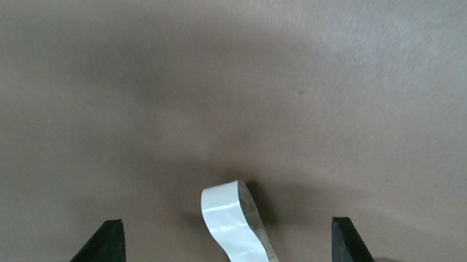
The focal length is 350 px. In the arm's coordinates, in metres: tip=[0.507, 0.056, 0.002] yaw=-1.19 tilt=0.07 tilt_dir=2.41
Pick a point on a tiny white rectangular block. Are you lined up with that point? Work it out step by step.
Tiny white rectangular block: pixel (243, 245)
Going straight down, the gripper lands at: (228, 225)
Offset right in the picture ≈ 0.008 m
Offset up in the picture ≈ -0.004 m
Picture right, in the arm's axes = (cos(yaw), sin(yaw)) = (cos(-1.19), sin(-1.19)) = (0.372, -0.928)
Picture up, in the arm's axes = (-sin(yaw), cos(yaw)) = (0.928, 0.372)
Move = offset right · picture right + offset up · picture up = 0.008 · (0.372, -0.928) + (-0.004) · (0.928, 0.372) = (-0.001, -0.009) m
Goal = tip + move = (0.507, 0.056) + (-0.001, -0.009) = (0.506, 0.047) m
Distance to move = √((-0.001)² + (-0.009)²) = 0.009 m
Lined up (within 0.02 m)? 0.009 < 0.02, so yes
